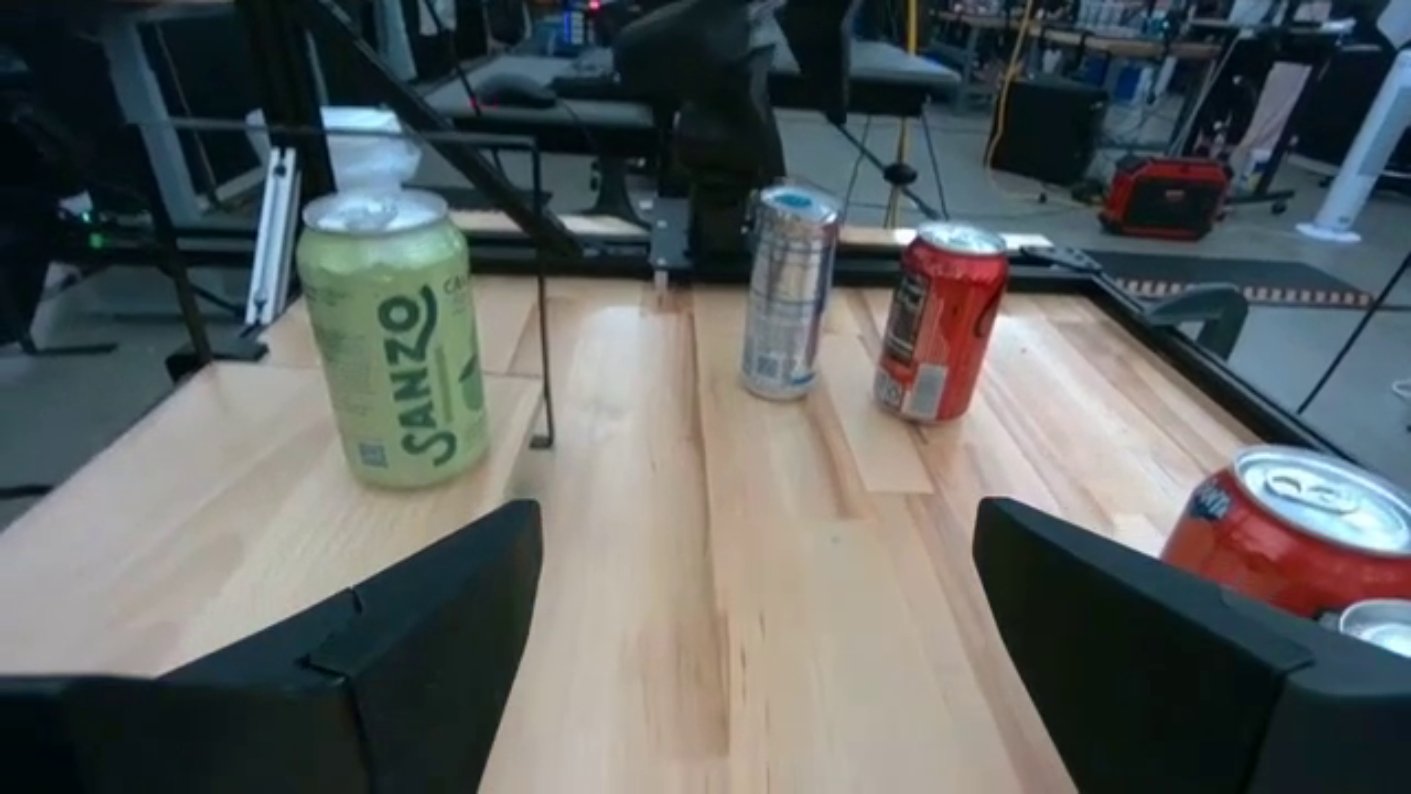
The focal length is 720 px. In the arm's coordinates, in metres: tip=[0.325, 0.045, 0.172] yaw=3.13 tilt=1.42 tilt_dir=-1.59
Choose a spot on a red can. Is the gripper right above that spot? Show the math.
Red can: at (1299, 526)
Where the gripper would land: below the image
Gap right in the image ~ 0.180 m
Gap up in the image ~ 0.087 m
Image right, in the arm's axes = (cos(yaw), sin(yaw)) = (cos(3.13), sin(3.13)) = (-1.000, 0.012)
Image up, in the arm's axes = (-sin(yaw), cos(yaw)) = (-0.012, -1.000)
Move = gap right * image right + gap up * image up = 0.180 * (-1.000, 0.012) + 0.087 * (-0.012, -1.000) = (-0.181, -0.085) m
New position = tip + move = (0.325, 0.045) + (-0.181, -0.085) = (0.144, -0.040) m
Length of the move = sqrt((-0.181)**2 + (-0.085)**2) = 0.200 m
Lined up (within 0.02 m)? 0.200 >= 0.02, so no
